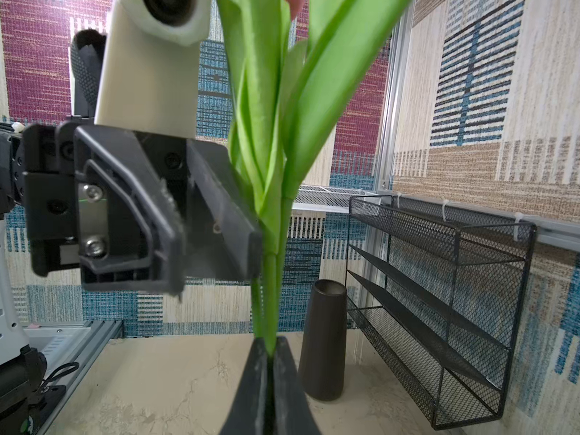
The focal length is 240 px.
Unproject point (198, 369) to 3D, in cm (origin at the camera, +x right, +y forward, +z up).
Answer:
(-20.7, 53.8, -31.9)

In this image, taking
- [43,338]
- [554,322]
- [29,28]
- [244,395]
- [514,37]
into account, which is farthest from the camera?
[43,338]

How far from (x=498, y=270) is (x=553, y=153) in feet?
0.62

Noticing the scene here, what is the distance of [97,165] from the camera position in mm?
85

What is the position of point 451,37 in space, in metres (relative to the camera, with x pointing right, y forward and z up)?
(0.339, 0.545, 0.356)

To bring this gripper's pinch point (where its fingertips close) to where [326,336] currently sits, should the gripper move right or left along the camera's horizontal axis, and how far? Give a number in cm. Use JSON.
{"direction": "right", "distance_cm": 7.8}

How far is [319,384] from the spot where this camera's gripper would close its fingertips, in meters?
0.49

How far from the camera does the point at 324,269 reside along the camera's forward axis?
2.575 feet

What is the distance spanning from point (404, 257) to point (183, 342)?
0.61 meters

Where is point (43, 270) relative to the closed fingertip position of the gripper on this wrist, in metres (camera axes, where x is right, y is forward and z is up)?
(-0.108, 0.012, 0.026)

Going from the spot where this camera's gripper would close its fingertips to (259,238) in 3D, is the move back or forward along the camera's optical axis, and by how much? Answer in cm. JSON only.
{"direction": "back", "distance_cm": 1.9}

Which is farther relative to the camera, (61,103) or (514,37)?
(61,103)

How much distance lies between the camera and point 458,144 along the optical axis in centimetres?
53.1

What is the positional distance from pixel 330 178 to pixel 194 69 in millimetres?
637

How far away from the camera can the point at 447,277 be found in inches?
21.88

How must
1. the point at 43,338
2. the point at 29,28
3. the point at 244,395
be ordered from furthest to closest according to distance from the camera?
the point at 43,338
the point at 29,28
the point at 244,395

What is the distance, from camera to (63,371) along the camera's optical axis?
46.5cm

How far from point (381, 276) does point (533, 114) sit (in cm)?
46.2

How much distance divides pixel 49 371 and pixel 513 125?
0.98m

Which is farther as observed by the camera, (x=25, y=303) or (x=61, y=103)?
(x=25, y=303)

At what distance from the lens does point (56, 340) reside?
0.56 metres

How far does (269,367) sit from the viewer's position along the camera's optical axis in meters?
0.08

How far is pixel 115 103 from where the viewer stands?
0.351ft

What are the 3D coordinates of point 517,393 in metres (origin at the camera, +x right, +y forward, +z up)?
(0.364, 0.432, -0.265)

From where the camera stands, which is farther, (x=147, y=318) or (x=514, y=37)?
(x=147, y=318)

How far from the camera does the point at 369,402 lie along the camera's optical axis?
0.53m

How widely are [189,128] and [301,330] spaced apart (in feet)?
2.57
